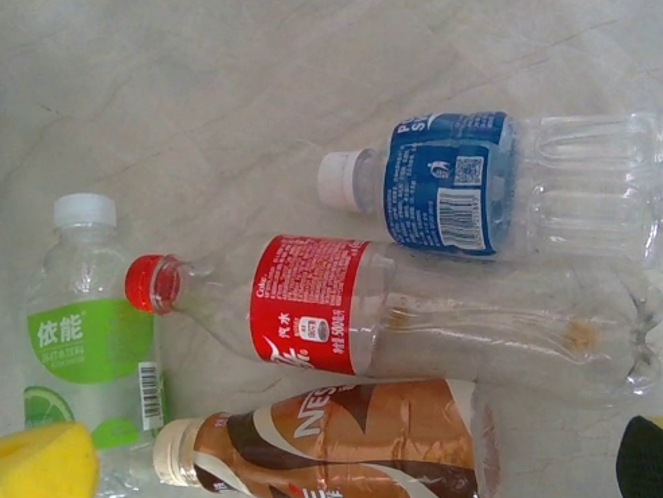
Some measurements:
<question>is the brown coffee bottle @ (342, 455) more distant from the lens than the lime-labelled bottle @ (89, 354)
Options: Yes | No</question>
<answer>No</answer>
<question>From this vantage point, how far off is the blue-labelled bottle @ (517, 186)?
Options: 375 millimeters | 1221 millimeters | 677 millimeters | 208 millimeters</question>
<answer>208 millimeters</answer>
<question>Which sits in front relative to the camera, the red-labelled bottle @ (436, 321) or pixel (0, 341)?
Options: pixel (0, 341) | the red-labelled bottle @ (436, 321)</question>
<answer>the red-labelled bottle @ (436, 321)</answer>
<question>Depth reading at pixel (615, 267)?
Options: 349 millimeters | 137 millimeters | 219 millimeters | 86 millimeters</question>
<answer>219 millimeters</answer>
